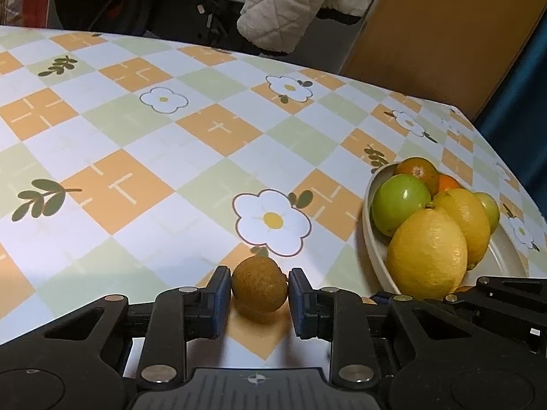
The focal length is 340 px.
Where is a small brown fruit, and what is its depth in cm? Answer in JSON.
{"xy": [260, 287], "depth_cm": 14.5}
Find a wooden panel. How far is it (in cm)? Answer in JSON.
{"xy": [458, 5], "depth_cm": 47.3}
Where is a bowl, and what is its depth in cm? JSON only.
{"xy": [373, 251], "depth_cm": 20.0}
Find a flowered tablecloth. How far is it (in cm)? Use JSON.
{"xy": [108, 144], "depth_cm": 22.4}
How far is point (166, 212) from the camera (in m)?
0.202
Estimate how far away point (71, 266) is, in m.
0.157
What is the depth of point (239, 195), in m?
0.232
